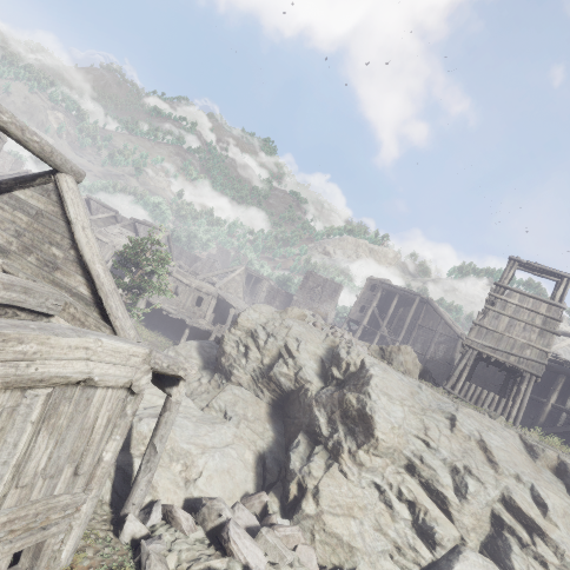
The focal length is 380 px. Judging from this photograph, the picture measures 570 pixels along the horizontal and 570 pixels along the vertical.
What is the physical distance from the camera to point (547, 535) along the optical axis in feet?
35.7

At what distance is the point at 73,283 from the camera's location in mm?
8260

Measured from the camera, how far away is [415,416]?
13.2m

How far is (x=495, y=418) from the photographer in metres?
15.6

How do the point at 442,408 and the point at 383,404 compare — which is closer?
the point at 383,404

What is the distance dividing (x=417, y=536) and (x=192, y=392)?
10.3m

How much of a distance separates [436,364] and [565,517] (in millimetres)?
27911

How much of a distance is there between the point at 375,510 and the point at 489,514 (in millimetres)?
3539

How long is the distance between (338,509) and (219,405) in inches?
257

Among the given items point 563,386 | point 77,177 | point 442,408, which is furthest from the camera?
point 563,386

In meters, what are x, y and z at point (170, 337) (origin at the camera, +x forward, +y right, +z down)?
(32.96, -10.11, 4.67)

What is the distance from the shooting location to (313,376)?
15.5 metres

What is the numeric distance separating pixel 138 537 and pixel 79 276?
648 cm

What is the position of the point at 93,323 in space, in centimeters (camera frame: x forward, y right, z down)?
(768, -394, 80)

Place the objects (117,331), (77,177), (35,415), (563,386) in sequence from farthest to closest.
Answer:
(563,386) → (77,177) → (117,331) → (35,415)

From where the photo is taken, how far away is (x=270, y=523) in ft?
34.5

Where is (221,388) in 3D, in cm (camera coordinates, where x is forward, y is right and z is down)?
(1704, -287, 471)

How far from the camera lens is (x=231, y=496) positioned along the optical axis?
11652 millimetres

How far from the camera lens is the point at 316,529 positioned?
35.1 ft

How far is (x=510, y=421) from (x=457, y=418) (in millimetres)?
7618

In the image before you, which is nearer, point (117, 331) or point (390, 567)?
point (117, 331)

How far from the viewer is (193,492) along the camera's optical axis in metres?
10.9

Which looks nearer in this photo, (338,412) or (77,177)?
(77,177)
